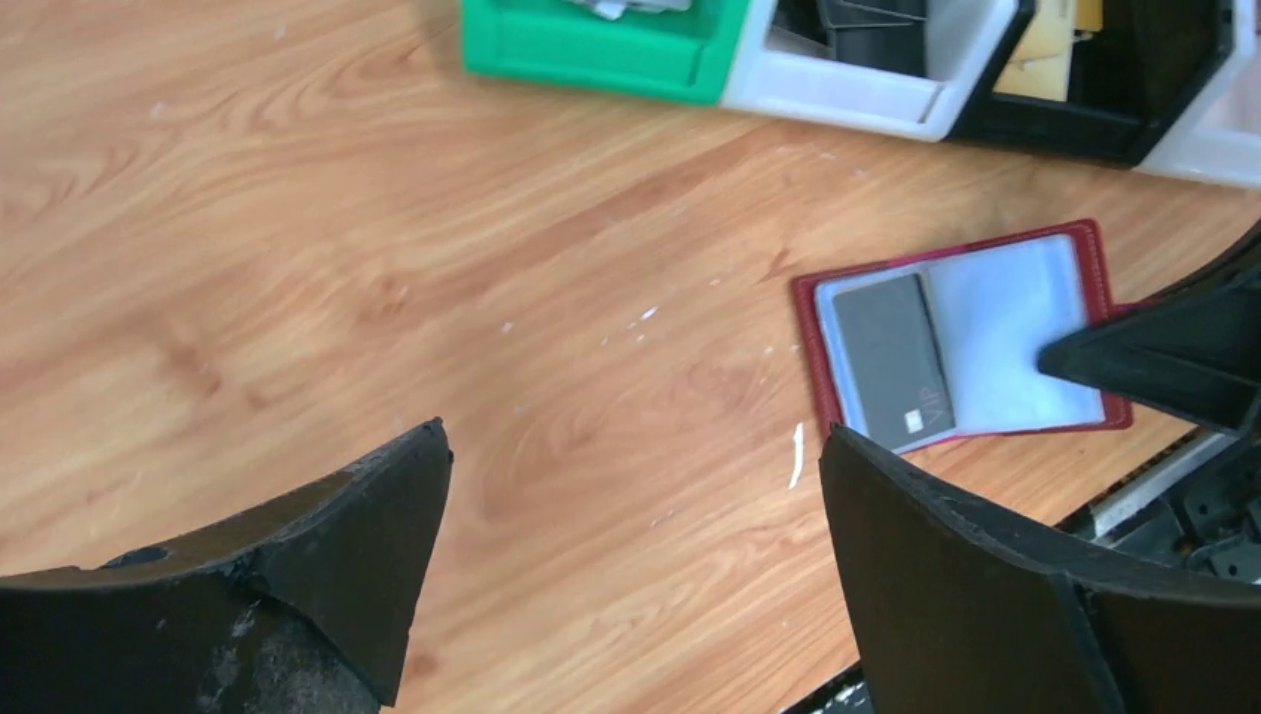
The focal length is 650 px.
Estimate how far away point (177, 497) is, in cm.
27.9
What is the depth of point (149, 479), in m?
0.277
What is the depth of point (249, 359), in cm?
28.8
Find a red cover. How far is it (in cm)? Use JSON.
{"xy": [1083, 229], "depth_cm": 28.7}
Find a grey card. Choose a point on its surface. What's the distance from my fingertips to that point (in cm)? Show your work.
Where the fingertips would meet: pixel (636, 438), depth ≈ 14.9 cm
Grey card: pixel (882, 311), depth ≈ 33.5 cm
Ahead = object depth - fingertip depth = 33.5 - 14.9 = 18.6 cm
Right of the fingertips ≈ 12.7 cm
Down from the fingertips ≈ -4.4 cm
Distance = √(ahead² + right² + down²) = √(18.6² + 12.7² + (-4.4)²) = 22.9 cm
